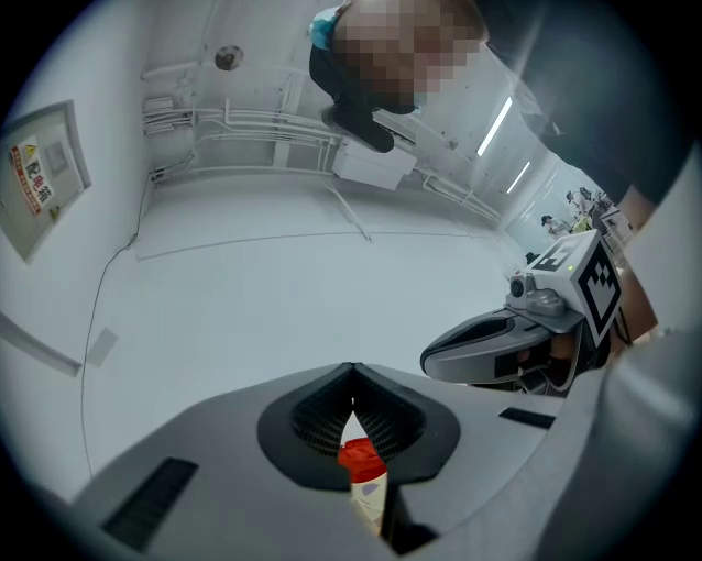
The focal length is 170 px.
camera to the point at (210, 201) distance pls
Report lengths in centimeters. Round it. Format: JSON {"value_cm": 100}
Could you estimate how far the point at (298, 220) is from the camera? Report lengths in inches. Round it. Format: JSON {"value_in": 47}
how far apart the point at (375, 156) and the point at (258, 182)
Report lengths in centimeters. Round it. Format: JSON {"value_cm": 125}
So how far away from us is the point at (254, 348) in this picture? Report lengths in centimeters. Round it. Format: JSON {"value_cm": 60}
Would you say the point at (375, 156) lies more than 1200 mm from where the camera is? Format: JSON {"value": true}
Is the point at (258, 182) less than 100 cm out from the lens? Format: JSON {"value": false}
